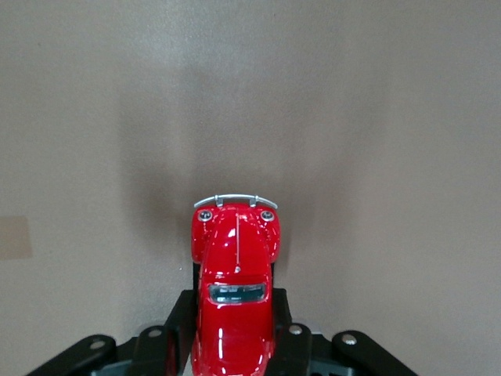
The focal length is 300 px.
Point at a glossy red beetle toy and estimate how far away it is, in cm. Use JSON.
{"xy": [236, 235], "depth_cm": 13.7}
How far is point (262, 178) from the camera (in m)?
0.166
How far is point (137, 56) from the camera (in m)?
0.149
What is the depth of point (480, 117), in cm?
17.1
